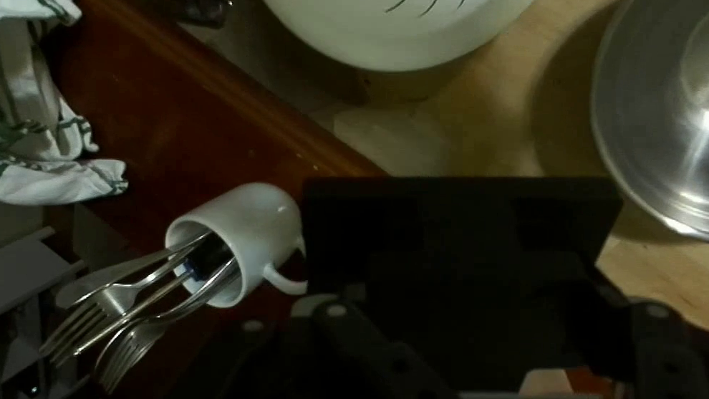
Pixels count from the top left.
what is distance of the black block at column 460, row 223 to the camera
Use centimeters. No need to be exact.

Maybe 15 cm.

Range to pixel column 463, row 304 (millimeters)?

I'd say 139 mm.

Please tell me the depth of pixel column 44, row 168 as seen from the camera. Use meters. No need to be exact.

0.51 m.

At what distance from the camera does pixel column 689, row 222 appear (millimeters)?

378 mm, roughly.

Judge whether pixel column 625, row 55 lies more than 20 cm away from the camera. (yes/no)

yes

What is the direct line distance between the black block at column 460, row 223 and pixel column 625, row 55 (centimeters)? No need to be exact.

It comes to 29 cm.

